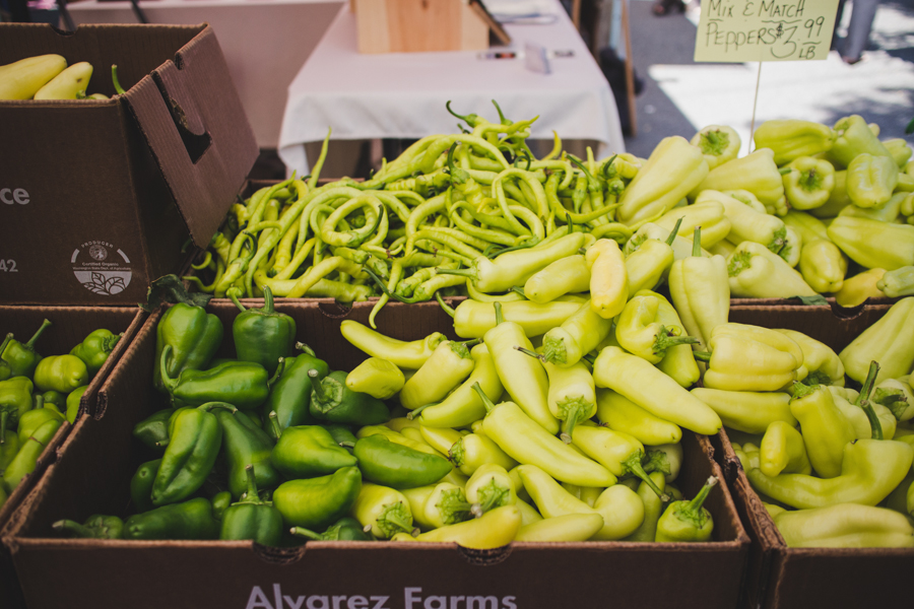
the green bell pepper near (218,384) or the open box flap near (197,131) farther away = open box flap
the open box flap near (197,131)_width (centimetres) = 12
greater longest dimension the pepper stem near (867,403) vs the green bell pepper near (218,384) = green bell pepper
